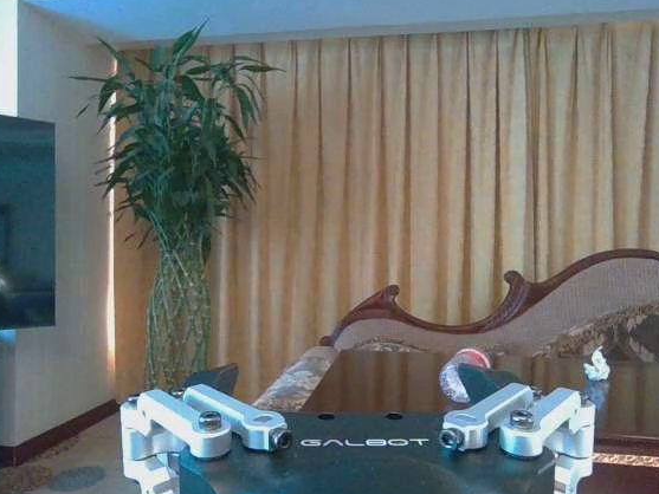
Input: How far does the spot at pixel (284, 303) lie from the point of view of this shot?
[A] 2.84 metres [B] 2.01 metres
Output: A
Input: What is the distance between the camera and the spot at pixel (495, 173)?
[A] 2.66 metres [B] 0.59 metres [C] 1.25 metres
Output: A
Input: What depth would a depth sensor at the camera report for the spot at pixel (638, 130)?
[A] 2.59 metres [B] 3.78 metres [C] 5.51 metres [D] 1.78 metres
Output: A
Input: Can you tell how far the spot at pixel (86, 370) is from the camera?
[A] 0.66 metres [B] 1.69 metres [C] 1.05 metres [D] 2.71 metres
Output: D
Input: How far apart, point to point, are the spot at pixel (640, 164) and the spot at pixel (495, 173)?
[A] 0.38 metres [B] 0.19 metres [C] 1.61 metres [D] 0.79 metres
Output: D
